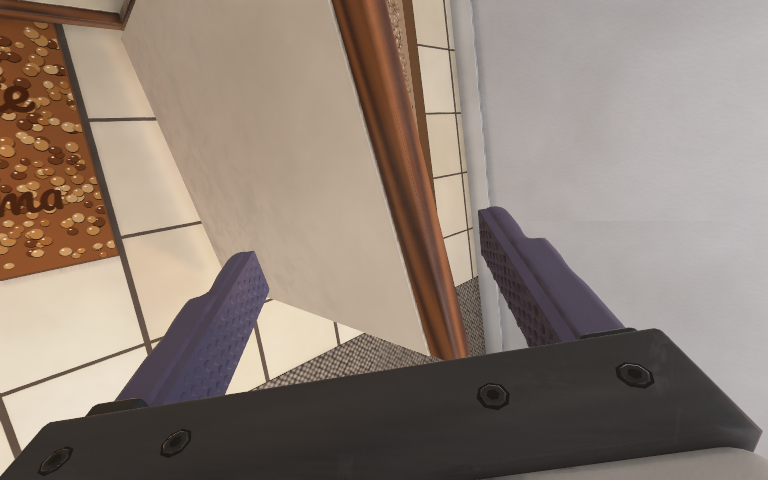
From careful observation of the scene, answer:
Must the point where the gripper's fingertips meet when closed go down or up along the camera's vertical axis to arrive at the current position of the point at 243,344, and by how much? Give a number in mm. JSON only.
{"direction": "down", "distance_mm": 31}

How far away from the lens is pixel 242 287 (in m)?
0.133

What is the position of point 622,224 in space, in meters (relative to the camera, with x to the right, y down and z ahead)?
(0.708, -0.046, 1.113)

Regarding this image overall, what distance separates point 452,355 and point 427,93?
1138mm

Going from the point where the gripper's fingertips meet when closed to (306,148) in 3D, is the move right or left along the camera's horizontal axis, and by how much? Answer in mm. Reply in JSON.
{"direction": "left", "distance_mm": 69}

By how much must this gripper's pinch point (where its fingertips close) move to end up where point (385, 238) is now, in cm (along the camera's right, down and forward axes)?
(0.8, -0.6, 18.0)

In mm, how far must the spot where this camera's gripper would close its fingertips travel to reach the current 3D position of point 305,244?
308

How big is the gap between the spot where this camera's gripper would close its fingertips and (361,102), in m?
0.173

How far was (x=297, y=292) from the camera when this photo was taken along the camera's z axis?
0.524 m

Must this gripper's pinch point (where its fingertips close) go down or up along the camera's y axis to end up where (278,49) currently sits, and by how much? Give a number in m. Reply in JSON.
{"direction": "up", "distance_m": 0.174}

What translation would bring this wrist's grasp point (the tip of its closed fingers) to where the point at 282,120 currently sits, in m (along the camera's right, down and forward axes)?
(-0.095, -0.124, 0.222)

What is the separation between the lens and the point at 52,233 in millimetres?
660

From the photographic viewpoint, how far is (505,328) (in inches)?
59.39

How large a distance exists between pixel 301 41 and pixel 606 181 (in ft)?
3.584

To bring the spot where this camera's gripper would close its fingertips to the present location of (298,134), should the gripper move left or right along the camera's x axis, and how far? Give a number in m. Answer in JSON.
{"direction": "left", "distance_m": 0.077}

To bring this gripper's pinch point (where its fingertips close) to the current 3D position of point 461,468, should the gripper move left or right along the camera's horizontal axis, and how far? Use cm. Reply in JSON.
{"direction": "right", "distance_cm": 1.6}

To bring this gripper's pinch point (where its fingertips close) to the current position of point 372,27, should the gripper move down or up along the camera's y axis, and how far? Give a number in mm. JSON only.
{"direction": "up", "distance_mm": 147}

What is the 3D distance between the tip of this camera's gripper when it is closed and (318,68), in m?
0.215

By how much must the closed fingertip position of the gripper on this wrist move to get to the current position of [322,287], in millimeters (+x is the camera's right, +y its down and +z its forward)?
(-70, 54, 309)

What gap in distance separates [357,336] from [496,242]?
105.8 centimetres
